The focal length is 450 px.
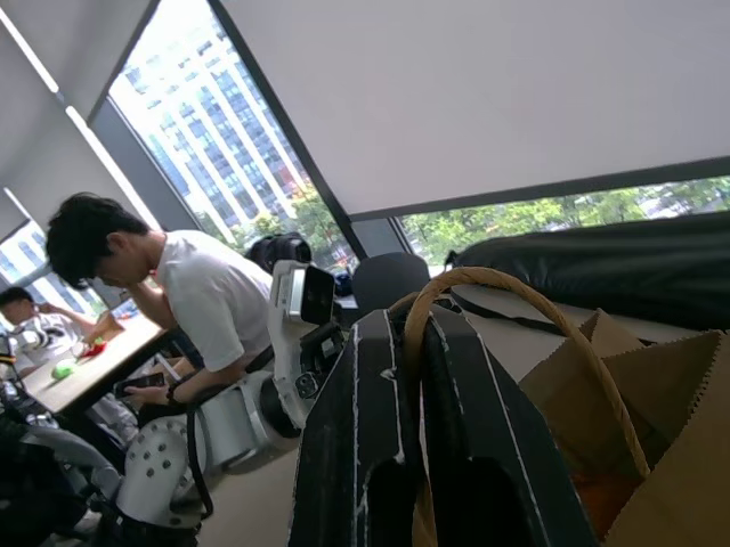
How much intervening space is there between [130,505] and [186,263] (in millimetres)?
810

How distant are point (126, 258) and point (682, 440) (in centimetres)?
117.4

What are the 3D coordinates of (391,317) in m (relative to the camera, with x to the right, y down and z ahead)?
(0.006, 0.008, 0.089)

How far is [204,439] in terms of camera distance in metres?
0.32

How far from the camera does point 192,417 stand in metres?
0.33

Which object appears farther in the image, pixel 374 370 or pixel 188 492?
pixel 188 492

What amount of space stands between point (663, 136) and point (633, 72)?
0.09 m

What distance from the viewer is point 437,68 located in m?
0.73

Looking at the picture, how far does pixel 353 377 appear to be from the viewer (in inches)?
2.78

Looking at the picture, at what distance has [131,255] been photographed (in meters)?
1.11

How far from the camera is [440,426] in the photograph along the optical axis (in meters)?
0.07

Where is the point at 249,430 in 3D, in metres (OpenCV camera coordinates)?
(-0.078, 0.111, 0.319)

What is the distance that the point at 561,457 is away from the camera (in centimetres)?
6.0

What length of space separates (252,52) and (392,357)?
45.18 inches

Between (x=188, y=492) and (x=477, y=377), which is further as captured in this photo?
(x=188, y=492)

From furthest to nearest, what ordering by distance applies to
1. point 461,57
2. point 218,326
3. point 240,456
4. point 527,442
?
1. point 218,326
2. point 461,57
3. point 240,456
4. point 527,442

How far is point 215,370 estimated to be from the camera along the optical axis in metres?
1.04

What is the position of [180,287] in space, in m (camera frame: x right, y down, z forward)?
(-0.415, 0.031, 1.044)

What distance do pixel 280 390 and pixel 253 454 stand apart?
2.10 inches

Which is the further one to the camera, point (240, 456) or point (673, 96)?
point (673, 96)

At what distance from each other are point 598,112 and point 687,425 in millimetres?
544

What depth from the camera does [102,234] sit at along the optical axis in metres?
1.06

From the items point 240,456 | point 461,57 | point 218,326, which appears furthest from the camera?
point 218,326
